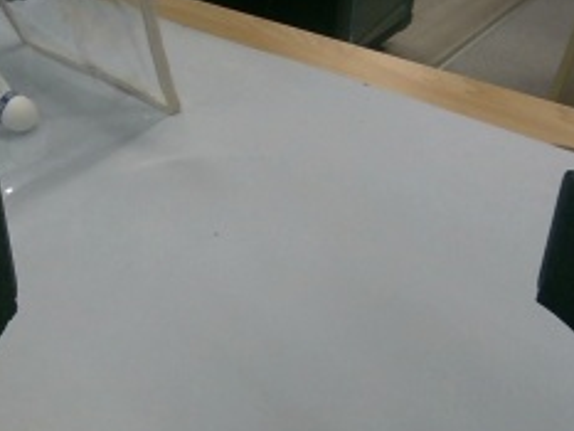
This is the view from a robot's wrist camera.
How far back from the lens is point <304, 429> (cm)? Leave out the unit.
21.6
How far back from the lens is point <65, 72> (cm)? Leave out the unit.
43.5
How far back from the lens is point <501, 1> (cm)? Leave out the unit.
253.8
